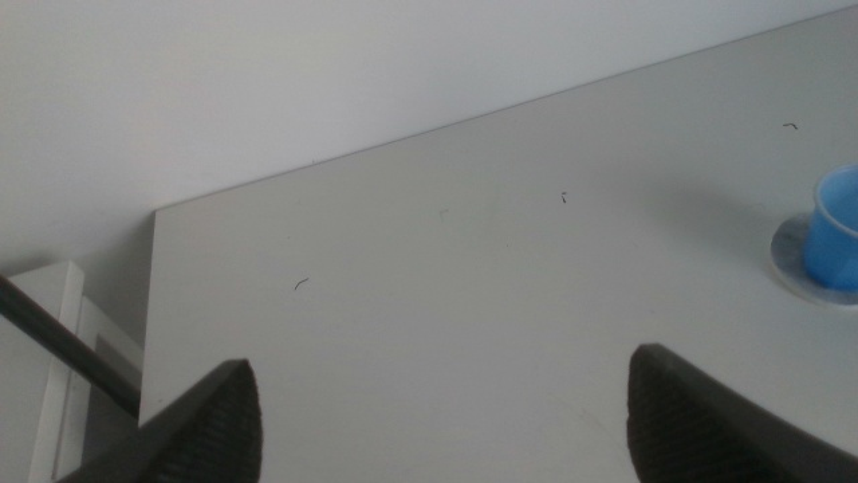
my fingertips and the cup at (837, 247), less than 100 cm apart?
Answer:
yes
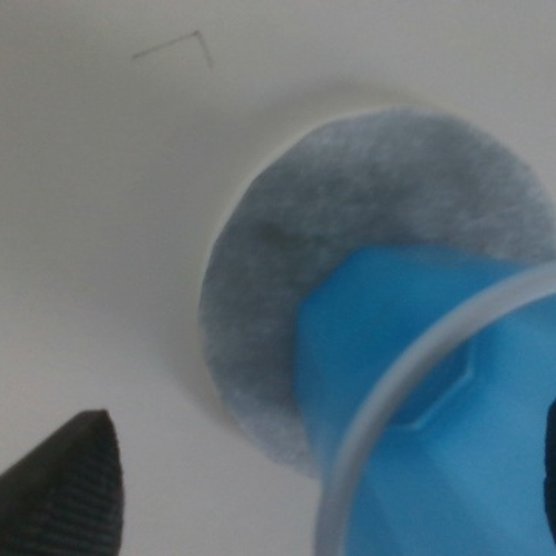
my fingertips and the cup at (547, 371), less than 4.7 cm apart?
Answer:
no
